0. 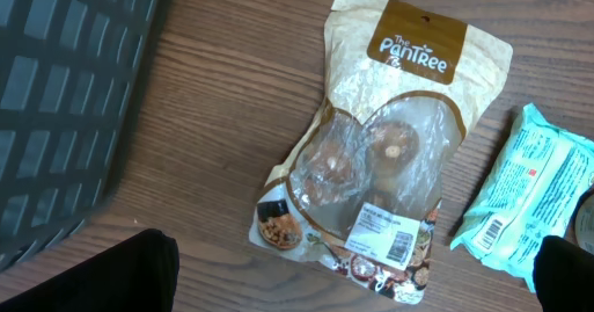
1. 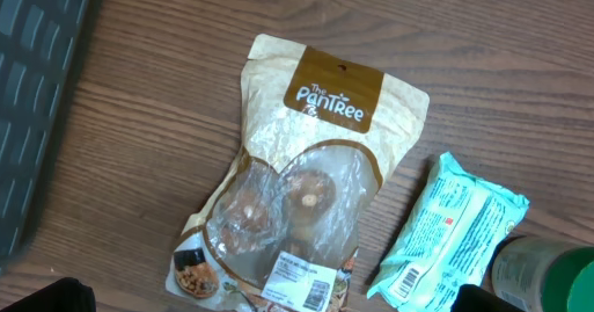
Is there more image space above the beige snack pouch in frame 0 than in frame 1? no
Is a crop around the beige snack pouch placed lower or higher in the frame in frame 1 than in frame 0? lower
